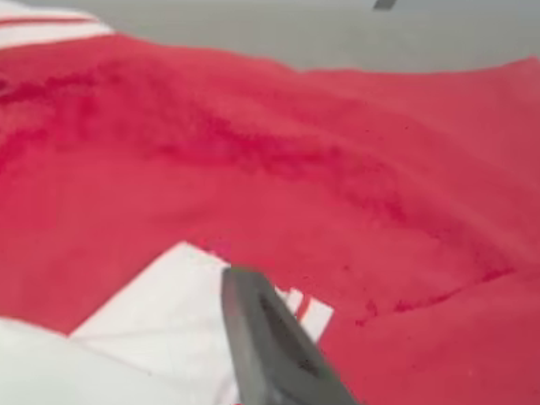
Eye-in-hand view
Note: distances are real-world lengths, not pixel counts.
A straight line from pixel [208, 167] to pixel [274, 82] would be 6.2 cm long.
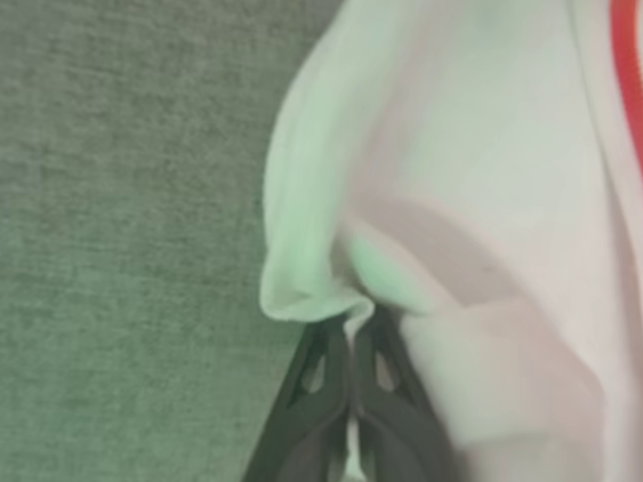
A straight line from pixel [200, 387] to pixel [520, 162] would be 6.8 cm long.
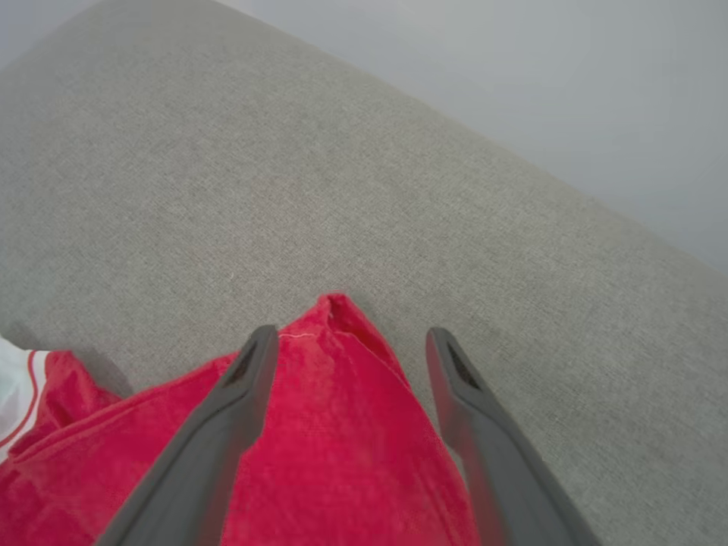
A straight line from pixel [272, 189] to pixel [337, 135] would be 6.6 cm long.
